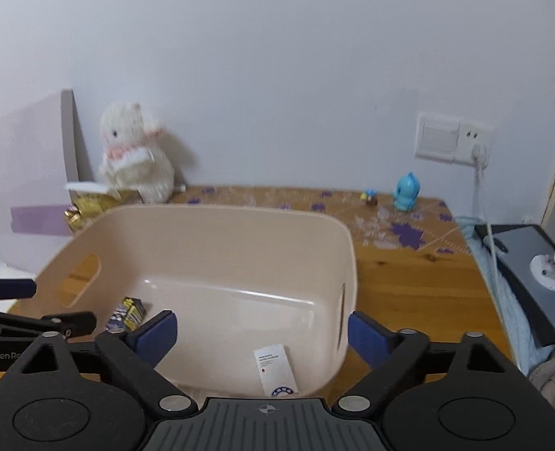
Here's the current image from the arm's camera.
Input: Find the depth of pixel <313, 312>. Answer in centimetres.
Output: 34.1
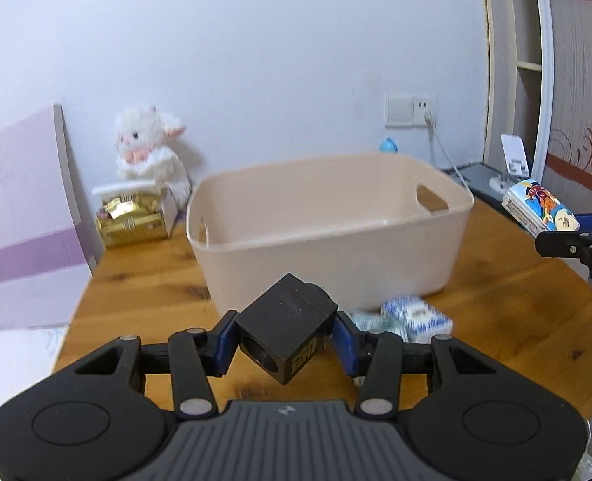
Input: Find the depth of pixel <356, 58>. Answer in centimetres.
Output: 64.5
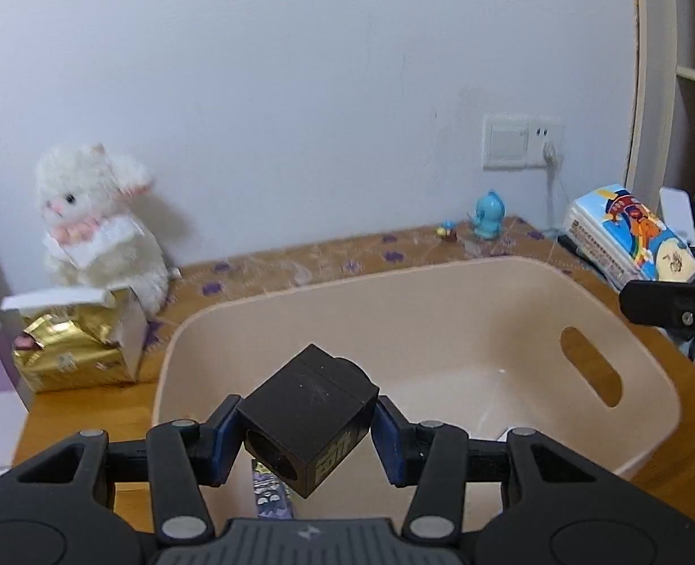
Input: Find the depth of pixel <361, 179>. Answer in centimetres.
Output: 61.0
